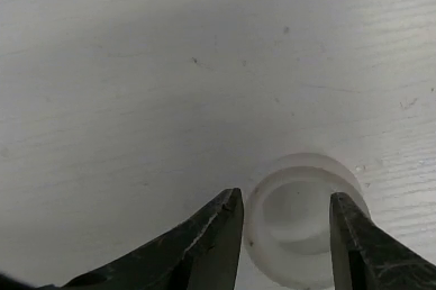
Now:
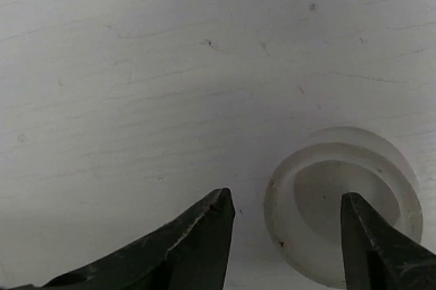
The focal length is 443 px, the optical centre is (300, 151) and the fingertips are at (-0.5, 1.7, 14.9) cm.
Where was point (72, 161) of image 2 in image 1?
[57, 172]
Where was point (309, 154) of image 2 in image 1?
[284, 159]
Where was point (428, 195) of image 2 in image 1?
[387, 185]
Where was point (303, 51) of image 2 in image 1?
[279, 67]
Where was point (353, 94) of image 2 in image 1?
[322, 103]
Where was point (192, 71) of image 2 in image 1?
[179, 86]
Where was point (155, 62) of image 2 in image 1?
[144, 78]
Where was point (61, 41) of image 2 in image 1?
[50, 59]
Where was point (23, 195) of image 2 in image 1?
[4, 208]
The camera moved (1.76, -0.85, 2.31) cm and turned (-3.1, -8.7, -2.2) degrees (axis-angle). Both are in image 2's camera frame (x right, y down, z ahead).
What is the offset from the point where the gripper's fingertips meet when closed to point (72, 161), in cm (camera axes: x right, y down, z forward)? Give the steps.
Match in image 1: (57, 172)
Lens distortion: small
With the camera's turn undone = (57, 172) rotated by (3.1, 8.7, 2.2) degrees = (138, 140)
Parallax in x = 138 - 72 = 66 px
Pixels from centre = 138 - 300 = -162 px
Depth = (focal length * move right - pixels from centre * move ahead) / parallax = (443 * 1.76 - (-162) * 2.31) / 66 = (779.68 - (-374.22)) / 66 = 1153.9 / 66 = 17.5 cm
Right of the camera = (x - centre x) * depth / focal length = (72 - 300) * 17.5 / 443 = -9.0 cm
Down from the camera = (y - centre y) * depth / focal length = (161 - 151) * 17.5 / 443 = 0.4 cm
Offset = (right, down, depth) - fingertips = (-9.0, 0.4, 17.5) - (-0.5, 1.7, 14.9) = (-8.5, -1.3, 2.6) cm
Between the fingers? no
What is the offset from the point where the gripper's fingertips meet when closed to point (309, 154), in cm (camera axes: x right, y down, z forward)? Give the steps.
Match in image 1: (284, 159)
Lens distortion: small
With the camera's turn undone = (284, 159) rotated by (3.1, 8.7, 2.2) degrees = (352, 136)
Parallax in x = 352 - 309 = 43 px
Pixels from centre = 352 - 300 = 52 px
Depth = (focal length * move right - pixels from centre * move ahead) / parallax = (443 * 1.76 - 52 * 2.31) / 43 = (779.68 - 120.12) / 43 = 659.56 / 43 = 15.3 cm
Right of the camera = (x - centre x) * depth / focal length = (309 - 300) * 15.3 / 443 = 0.3 cm
Down from the camera = (y - centre y) * depth / focal length = (154 - 151) * 15.3 / 443 = 0.1 cm
Offset = (right, down, depth) - fingertips = (0.3, 0.1, 15.3) - (-0.5, 1.7, 14.9) = (0.8, -1.6, 0.4) cm
Between the fingers? maybe
